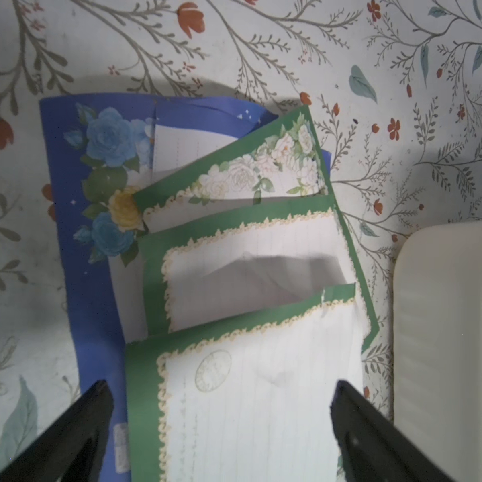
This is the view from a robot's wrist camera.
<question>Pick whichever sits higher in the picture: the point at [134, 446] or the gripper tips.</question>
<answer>the gripper tips</answer>
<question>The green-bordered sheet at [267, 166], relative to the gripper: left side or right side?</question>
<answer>right</answer>
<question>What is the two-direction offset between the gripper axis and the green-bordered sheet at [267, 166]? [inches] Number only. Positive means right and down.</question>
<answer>[1.0, -2.2]</answer>
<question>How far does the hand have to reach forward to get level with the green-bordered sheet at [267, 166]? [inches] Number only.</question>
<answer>3.2</answer>
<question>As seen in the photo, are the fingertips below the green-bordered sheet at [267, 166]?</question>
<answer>yes</answer>
